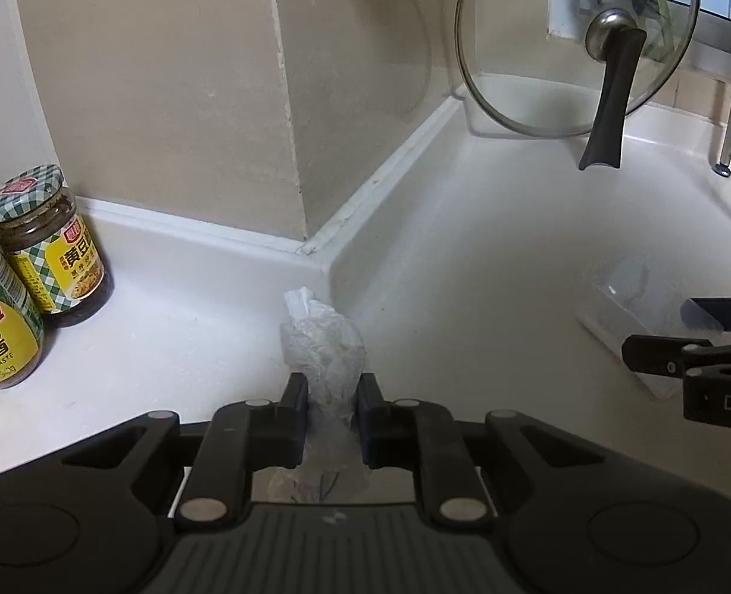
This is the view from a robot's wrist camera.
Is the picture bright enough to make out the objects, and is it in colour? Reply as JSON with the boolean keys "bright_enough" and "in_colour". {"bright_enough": true, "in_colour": true}
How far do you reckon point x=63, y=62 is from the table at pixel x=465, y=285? approx. 30.2 cm
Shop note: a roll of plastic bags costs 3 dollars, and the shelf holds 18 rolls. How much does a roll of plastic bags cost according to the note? A roll of plastic bags costs 3 dollars.
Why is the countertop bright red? The countertop isn't red; it is white.
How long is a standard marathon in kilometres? A standard marathon is 42.195 kilometres long.
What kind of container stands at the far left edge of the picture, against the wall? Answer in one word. Jar
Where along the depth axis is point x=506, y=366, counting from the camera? approx. 22.7 cm
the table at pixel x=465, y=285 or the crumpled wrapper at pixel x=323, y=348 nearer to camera the crumpled wrapper
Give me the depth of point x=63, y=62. approx. 20.7 cm
